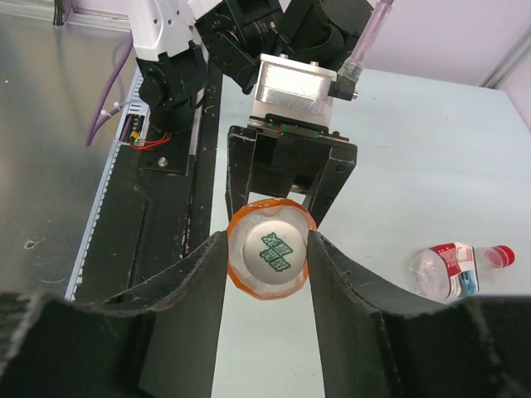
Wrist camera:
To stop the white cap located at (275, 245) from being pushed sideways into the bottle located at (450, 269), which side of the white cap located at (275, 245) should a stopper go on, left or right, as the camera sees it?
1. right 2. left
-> 1
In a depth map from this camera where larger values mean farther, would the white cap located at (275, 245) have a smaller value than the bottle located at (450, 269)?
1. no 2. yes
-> 2
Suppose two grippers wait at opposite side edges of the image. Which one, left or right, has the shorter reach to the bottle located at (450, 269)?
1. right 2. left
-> 1
